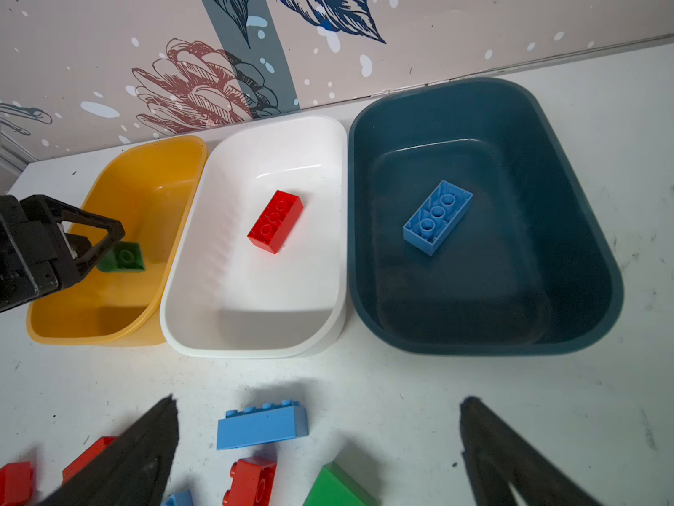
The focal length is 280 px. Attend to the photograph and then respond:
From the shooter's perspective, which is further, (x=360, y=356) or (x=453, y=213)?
(x=453, y=213)

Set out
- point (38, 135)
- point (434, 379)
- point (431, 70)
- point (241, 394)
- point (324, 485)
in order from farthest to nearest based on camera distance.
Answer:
point (38, 135) > point (431, 70) > point (241, 394) > point (434, 379) > point (324, 485)

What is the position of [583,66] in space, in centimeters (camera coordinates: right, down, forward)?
(28.9, -20.6, 35.0)

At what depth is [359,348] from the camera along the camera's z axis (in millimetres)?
253

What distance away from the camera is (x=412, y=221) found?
0.886ft

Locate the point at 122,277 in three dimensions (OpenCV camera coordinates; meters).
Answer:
(-0.273, 0.029, 0.344)

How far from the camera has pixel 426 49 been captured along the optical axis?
0.391 metres

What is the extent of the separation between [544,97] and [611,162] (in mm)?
106

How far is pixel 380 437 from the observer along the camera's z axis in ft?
0.725

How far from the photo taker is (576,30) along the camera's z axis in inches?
14.48

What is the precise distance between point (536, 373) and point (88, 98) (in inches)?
28.37

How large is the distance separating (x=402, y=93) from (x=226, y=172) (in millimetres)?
213

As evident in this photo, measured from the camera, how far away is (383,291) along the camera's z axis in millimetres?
267

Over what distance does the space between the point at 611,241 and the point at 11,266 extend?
0.455m

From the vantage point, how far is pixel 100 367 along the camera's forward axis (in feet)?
0.971

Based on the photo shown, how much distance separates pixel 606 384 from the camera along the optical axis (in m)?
0.211

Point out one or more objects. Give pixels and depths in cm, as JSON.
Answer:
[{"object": "yellow tub", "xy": [161, 157], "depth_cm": 36.9}, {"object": "red brick", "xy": [251, 480], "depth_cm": 19.7}, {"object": "loose blue brick", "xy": [262, 427], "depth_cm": 21.0}]

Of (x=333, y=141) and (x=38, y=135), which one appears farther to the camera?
(x=38, y=135)
